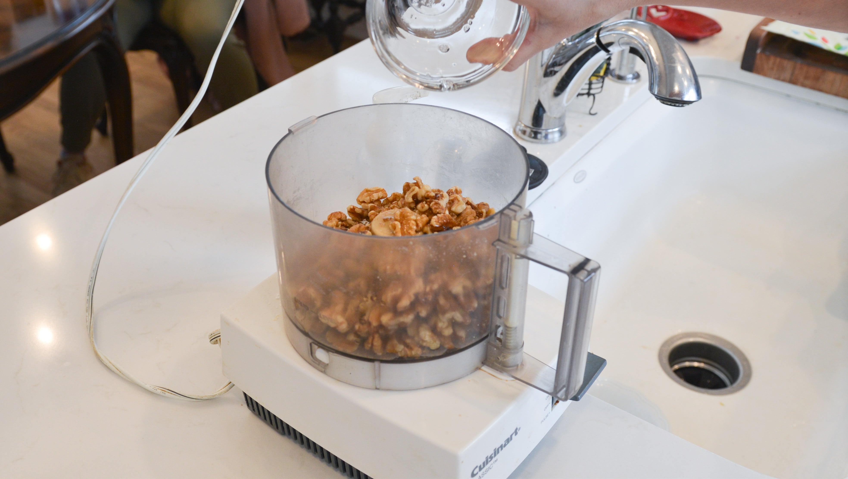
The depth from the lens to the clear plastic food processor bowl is 708 mm.
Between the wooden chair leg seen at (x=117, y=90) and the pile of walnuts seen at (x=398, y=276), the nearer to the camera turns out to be the pile of walnuts.
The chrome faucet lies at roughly 1067 mm from the camera.
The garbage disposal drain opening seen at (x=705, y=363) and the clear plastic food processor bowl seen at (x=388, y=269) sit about 599 mm from each other.
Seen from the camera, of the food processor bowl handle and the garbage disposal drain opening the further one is the garbage disposal drain opening.
